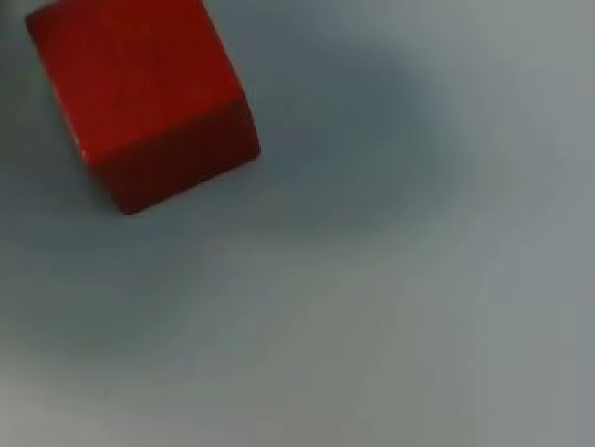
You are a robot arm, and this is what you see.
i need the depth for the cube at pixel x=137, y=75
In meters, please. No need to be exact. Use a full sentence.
The cube at pixel x=137, y=75 sits 0.31 m from the camera.

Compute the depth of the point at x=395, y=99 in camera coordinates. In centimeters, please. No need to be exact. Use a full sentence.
The distance from the camera to the point at x=395, y=99 is 36 cm.

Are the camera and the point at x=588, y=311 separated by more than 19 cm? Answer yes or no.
yes

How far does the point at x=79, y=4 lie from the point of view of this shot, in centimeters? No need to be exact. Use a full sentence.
From the viewpoint of this photo, the point at x=79, y=4 is 32 cm away.

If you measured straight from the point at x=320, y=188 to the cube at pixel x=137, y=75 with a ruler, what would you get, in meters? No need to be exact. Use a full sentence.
The distance separating the point at x=320, y=188 and the cube at pixel x=137, y=75 is roughly 0.07 m.

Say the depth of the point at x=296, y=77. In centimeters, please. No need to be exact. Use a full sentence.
From the lens, the point at x=296, y=77 is about 36 cm away.

